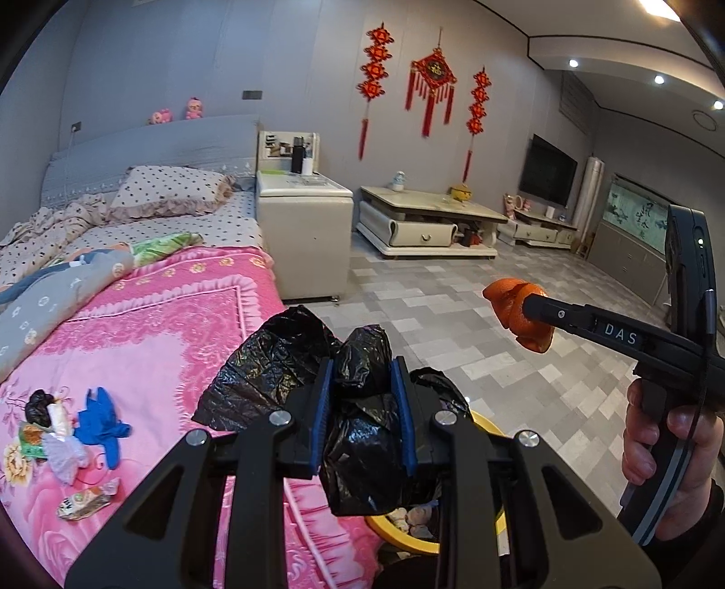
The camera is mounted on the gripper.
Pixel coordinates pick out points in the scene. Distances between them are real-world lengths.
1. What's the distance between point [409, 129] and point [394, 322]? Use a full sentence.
The distance separating point [409, 129] and point [394, 322] is roughly 192 cm.
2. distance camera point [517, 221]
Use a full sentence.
Point [517, 221] appears at a camera distance of 315 cm.
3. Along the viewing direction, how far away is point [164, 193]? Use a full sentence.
The depth at point [164, 193] is 122 cm.
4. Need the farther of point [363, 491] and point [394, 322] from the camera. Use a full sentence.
From the camera's viewpoint, the farther of point [363, 491] and point [394, 322] is point [394, 322].
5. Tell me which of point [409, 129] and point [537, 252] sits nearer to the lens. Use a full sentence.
Depth-wise, of point [409, 129] and point [537, 252], the nearer is point [409, 129].
